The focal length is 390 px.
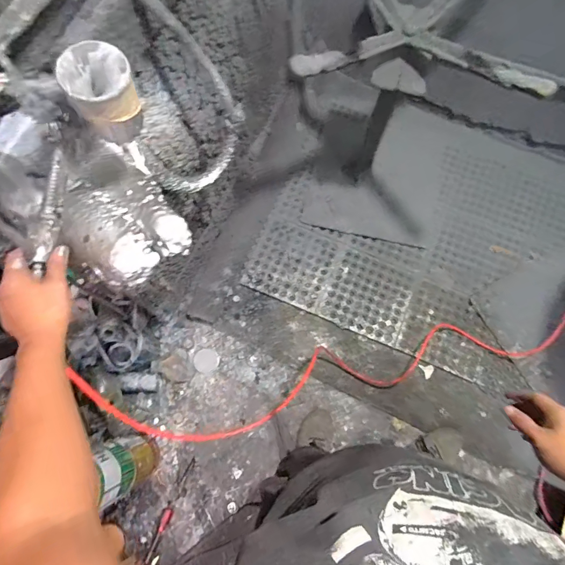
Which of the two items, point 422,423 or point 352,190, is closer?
point 422,423

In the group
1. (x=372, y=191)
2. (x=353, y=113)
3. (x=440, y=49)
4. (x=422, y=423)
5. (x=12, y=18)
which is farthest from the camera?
(x=353, y=113)

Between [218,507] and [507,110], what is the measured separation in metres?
1.831

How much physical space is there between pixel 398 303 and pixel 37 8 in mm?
1284

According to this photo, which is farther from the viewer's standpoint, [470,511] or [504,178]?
[504,178]

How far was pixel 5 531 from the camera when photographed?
1.050 ft

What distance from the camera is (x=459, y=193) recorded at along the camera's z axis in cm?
157.3

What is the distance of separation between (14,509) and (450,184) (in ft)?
5.455

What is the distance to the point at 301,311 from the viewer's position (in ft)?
4.741

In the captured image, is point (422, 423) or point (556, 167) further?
point (556, 167)

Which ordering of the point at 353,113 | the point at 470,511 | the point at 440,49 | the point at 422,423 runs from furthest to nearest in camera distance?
the point at 353,113
the point at 422,423
the point at 440,49
the point at 470,511

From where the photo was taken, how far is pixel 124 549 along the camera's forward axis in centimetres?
122.8

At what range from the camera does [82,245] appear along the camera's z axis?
22.04 inches

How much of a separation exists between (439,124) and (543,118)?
1.221 ft

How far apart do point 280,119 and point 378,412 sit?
1.177 metres

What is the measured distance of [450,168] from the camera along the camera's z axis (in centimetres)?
158.9

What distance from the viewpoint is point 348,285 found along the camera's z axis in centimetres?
146.9

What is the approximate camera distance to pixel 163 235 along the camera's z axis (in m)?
0.599

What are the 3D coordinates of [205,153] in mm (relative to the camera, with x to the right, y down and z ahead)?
(-195, -328, 987)

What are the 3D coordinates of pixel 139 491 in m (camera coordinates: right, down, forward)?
(-0.475, 0.693, 1.287)

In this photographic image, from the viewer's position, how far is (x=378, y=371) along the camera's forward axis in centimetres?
139.1

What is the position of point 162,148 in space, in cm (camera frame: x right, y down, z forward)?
(-23.8, -26.7, 77.3)

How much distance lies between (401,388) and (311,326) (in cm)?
38.2
